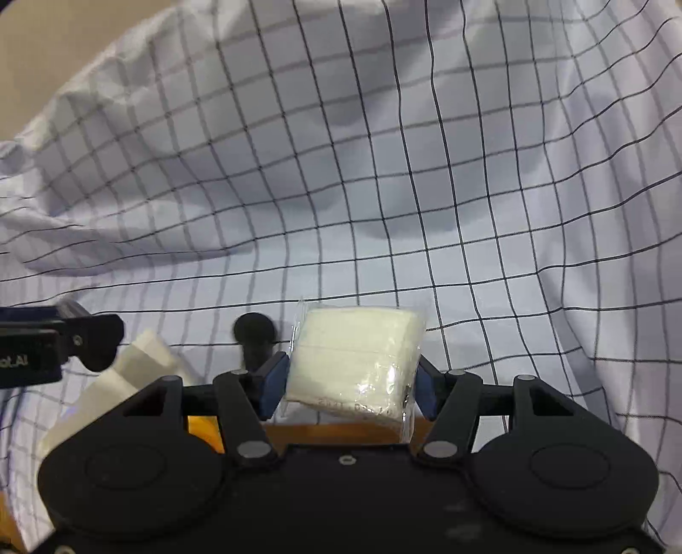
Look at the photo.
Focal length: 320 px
**Which is nearer to the camera, would you say: the spot at pixel <203, 193> or the spot at pixel <206, 116>?**
The spot at pixel <206, 116>.

**Give the depth of the spot at pixel <564, 388> relative to the camera. I need it in centimeters.**
Around 19 cm.

**Is distance camera to the spot at pixel <559, 289> smaller than 53 cm?**
Yes.

**what is distance of the spot at pixel <233, 288> to the camera
I need it in centimeters.**
Around 31 cm.

**Distance of the spot at pixel <564, 388> relative to the spot at pixel <559, 289>? I need it in centimeters.**
Around 8 cm.

**I want to know how far the spot at pixel <361, 243> is from the camera. I need it in centimeters.**
Around 31 cm.

**Let me know the depth of the spot at pixel <343, 142>. I need it in centimeters.**
Around 27 cm.

